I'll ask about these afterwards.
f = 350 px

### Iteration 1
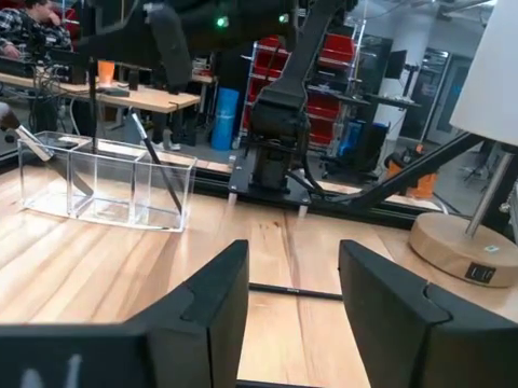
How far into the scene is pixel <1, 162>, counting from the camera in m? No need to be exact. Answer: 0.5
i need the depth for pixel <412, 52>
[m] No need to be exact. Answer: 3.8
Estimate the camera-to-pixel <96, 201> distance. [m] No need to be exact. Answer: 0.4

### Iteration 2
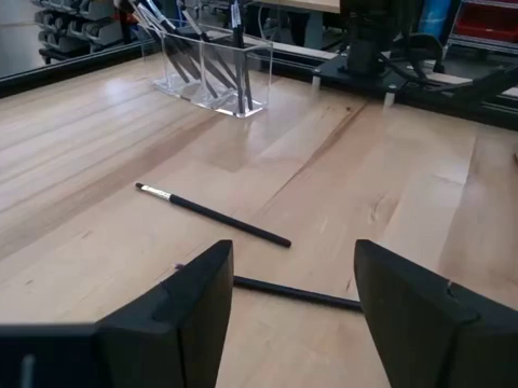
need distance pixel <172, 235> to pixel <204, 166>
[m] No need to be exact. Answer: 0.1

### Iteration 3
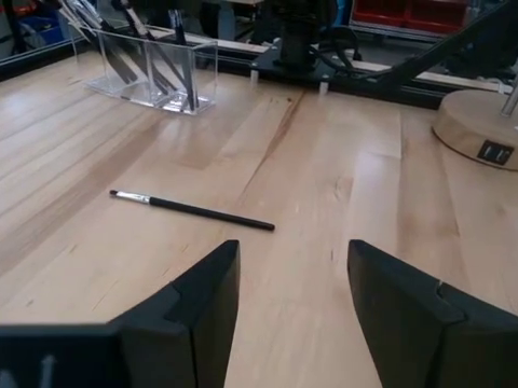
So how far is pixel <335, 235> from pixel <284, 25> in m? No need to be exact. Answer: 0.4
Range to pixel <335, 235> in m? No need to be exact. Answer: 0.3
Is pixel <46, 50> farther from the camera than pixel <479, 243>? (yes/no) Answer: yes
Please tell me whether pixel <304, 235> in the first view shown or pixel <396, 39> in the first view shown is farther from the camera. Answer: pixel <396, 39> in the first view shown
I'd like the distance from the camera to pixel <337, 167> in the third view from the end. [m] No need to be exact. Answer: 3.7
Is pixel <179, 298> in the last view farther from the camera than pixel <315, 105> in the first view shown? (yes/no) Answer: no
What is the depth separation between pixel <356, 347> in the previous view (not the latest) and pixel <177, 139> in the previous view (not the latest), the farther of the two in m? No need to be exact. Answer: 0.2
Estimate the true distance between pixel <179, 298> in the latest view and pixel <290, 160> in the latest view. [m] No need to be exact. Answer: 0.3
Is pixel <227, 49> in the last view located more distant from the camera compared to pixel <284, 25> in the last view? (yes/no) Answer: yes
